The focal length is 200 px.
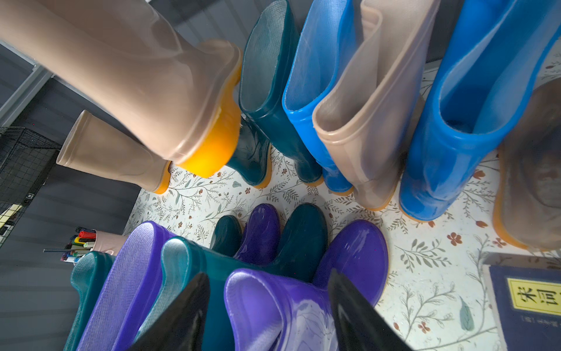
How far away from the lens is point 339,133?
0.473 feet

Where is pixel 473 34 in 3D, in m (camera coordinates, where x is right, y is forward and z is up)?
(0.165, 0.160, 0.104)

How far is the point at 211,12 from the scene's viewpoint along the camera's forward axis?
0.422 m

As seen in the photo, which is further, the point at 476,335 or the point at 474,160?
the point at 476,335

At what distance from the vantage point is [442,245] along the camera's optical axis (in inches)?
11.59

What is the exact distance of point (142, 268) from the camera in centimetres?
18.1

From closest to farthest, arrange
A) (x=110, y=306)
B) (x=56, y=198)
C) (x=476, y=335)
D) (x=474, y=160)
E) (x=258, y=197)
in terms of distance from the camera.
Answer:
(x=474, y=160) < (x=110, y=306) < (x=476, y=335) < (x=258, y=197) < (x=56, y=198)

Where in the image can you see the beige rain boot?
(136, 76)

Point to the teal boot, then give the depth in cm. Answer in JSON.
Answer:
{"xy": [266, 91], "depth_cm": 20.6}

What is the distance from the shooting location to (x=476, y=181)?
12.07 inches

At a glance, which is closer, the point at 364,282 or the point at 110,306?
the point at 110,306

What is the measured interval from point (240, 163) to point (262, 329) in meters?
0.294

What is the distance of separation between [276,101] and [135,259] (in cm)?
20.5

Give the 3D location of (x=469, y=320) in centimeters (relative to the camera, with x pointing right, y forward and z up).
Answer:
(25.5, 25.3, -17.8)

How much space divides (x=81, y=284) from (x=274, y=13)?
1.199ft

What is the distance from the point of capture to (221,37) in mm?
465

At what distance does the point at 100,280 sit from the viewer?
209 mm

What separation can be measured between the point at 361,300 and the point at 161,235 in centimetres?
19.0

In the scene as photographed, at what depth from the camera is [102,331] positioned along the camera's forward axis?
0.579 feet
